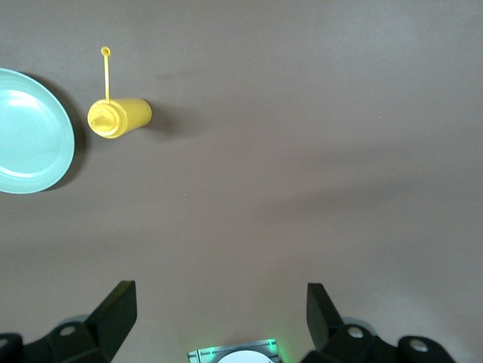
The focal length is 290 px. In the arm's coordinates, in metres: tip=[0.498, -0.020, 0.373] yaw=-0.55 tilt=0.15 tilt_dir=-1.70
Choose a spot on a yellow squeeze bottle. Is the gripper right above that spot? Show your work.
Yellow squeeze bottle: at (111, 117)
Where the gripper would land: (222, 164)
Error right in the image: about -0.132 m
Error up in the image: about 0.090 m
Image right, in the arm's axes = (cos(yaw), sin(yaw)) = (cos(-0.55), sin(-0.55)) = (0.853, -0.523)
Image up, in the arm's axes = (-sin(yaw), cos(yaw)) = (0.523, 0.853)
Move = error right * image right + error up * image up = -0.132 * (0.853, -0.523) + 0.090 * (0.523, 0.853) = (-0.066, 0.146) m
Goal = tip + move = (0.498, -0.020) + (-0.066, 0.146) = (0.432, 0.126) m
Length of the move = sqrt((-0.066)^2 + 0.146^2) = 0.160 m
Lined up (within 0.02 m)? 0.160 >= 0.02, so no
